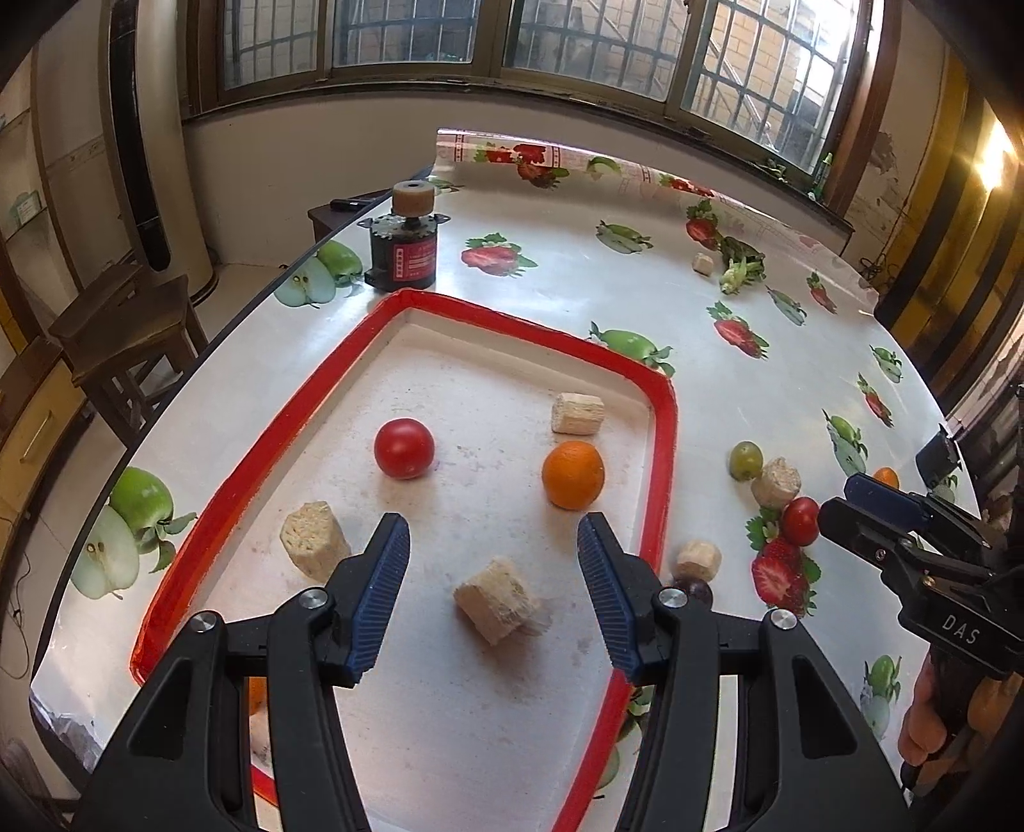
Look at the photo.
**Suppose the arm on whichever side of the frame is closer handles the green fruit near (x=744, y=457). Is that the left-side arm?
A) yes
B) no**
B)

**Pulling a string tight with the orange near (x=574, y=469) as the anchor and the red tomato near (x=403, y=446) as the far end, which way does it stretch in the image, left or right?
A) left
B) right**
A)

**Reading this image like a line of Arabic text, which would you reach first, the green fruit near (x=744, y=457) or the red tomato near (x=403, y=446)?
A) the red tomato
B) the green fruit**
B)

**Bucketing x into two bins where bin 0 is the left half, which does the part of the red-rimmed tray near (x=222, y=518) fall in, column 1 or column 0?
A) column 1
B) column 0**
B)

